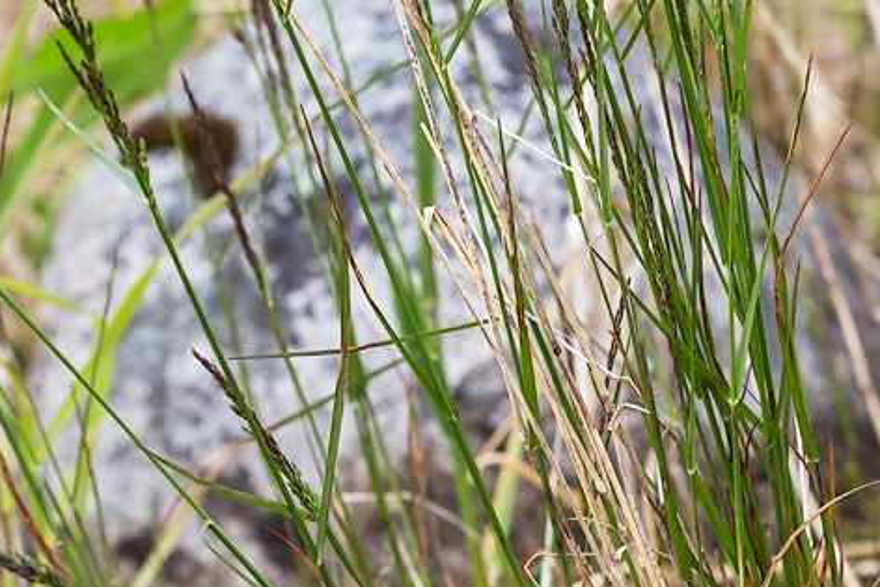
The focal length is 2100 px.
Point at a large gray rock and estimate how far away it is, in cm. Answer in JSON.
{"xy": [308, 287], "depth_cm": 89.7}
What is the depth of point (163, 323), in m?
0.93
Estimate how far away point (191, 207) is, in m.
0.94
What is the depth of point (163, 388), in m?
0.91
